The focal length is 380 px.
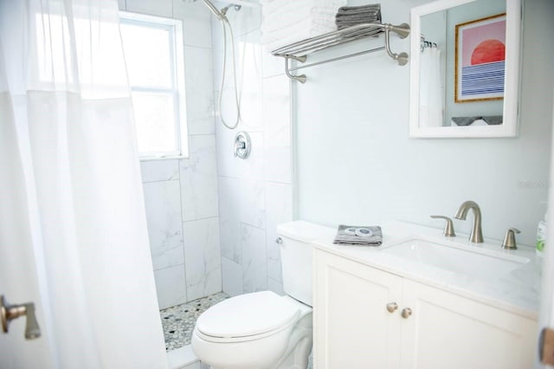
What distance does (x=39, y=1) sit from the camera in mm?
1394

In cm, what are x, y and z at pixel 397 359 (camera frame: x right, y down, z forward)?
(38, 55, 121)

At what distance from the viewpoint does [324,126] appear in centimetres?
201

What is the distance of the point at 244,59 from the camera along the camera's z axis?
2533mm

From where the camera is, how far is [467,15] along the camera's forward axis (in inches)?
53.6

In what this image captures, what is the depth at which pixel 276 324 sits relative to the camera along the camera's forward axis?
5.57 feet

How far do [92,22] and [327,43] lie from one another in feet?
3.27

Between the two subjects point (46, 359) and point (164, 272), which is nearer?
point (46, 359)

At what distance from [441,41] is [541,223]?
756mm

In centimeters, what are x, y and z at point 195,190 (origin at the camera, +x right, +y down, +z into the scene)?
(-62, 4, 290)

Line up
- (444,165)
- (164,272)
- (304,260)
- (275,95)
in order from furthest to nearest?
(164,272) → (275,95) → (304,260) → (444,165)

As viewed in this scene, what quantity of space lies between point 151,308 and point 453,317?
1257 millimetres

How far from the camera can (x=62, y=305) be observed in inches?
59.4

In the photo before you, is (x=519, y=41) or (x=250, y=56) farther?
(x=250, y=56)

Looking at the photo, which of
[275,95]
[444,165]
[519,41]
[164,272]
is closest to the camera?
[519,41]

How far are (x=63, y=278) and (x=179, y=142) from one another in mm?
1552

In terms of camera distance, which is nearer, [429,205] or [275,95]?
[429,205]

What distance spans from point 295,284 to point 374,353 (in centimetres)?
69

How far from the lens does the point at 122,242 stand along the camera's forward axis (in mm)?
1642

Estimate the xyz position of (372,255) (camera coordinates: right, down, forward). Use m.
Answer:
(0.33, 0.24, 1.31)

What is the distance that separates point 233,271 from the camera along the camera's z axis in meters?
2.92

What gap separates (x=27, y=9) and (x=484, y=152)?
171 centimetres

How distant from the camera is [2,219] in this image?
118cm
